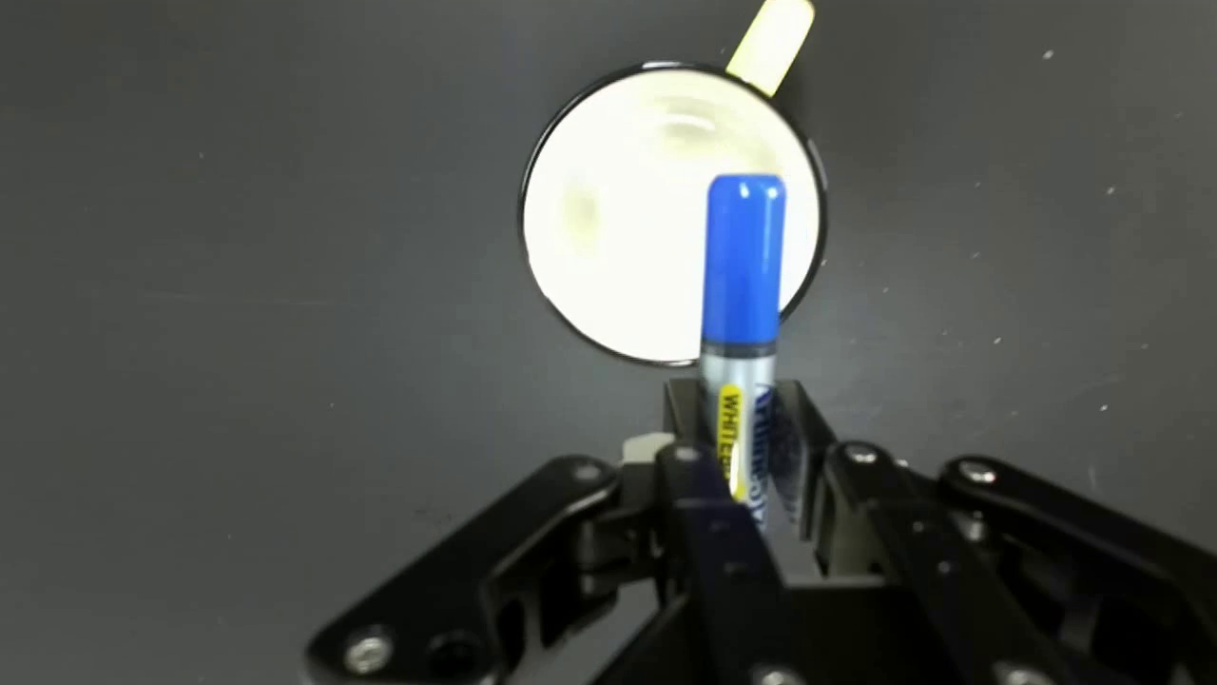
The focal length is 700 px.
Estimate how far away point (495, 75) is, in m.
0.290
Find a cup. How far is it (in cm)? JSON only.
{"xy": [678, 122], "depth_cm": 20.7}
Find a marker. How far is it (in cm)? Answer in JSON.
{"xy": [742, 310], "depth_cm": 15.4}
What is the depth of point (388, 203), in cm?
31.2
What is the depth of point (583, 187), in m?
0.217
